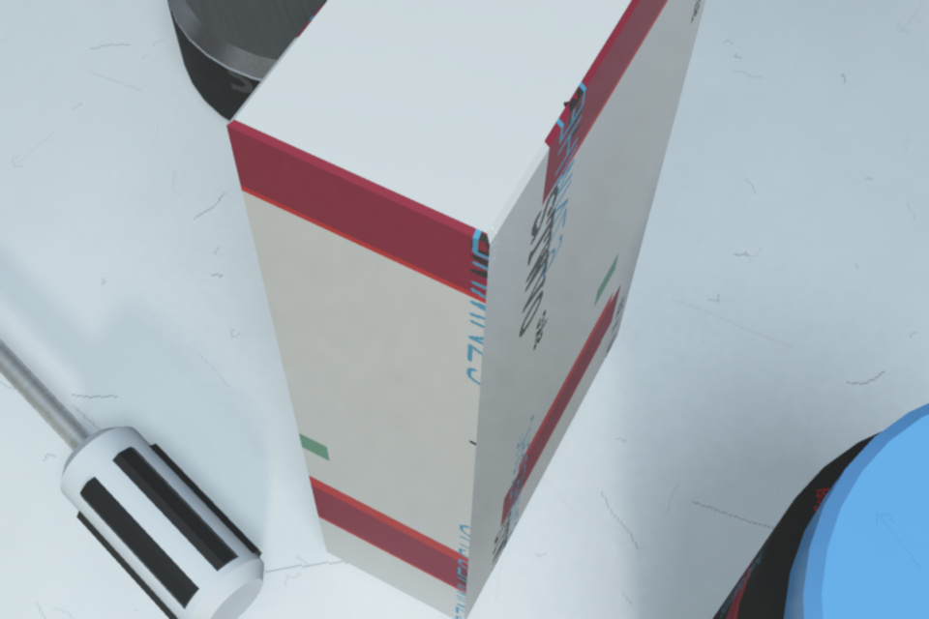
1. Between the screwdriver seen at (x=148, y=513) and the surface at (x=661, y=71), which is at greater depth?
the screwdriver seen at (x=148, y=513)
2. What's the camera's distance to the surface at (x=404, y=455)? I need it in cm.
21.9 cm
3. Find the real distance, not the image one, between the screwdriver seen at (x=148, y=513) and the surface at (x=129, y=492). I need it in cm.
0.7 cm
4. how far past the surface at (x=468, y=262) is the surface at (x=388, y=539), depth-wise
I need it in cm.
11.0 cm
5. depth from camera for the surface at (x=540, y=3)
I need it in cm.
16.5 cm
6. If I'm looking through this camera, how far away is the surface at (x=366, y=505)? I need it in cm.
25.3 cm
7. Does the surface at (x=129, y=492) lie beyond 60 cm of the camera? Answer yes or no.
no
